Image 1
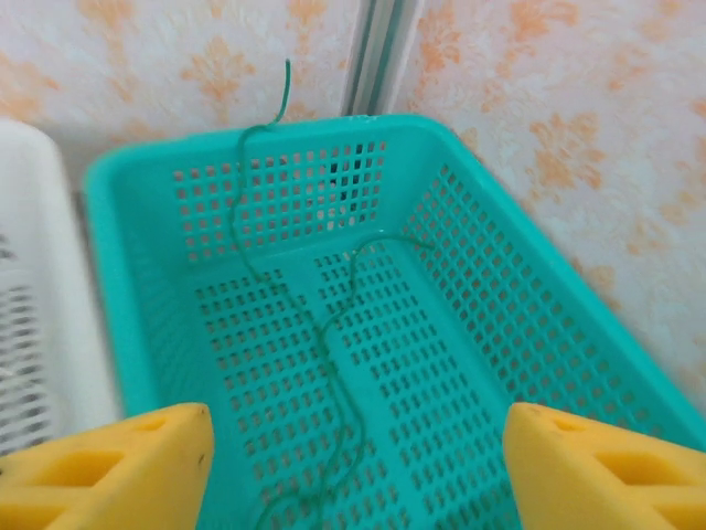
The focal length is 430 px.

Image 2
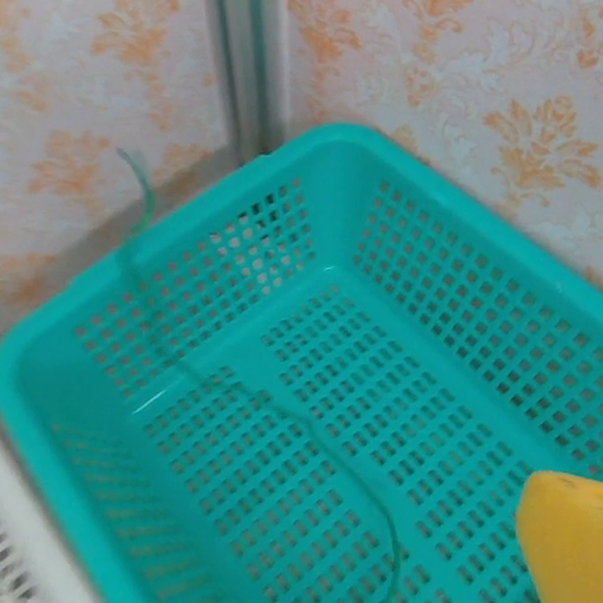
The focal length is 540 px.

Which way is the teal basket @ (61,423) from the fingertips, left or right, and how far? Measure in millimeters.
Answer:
97 mm left
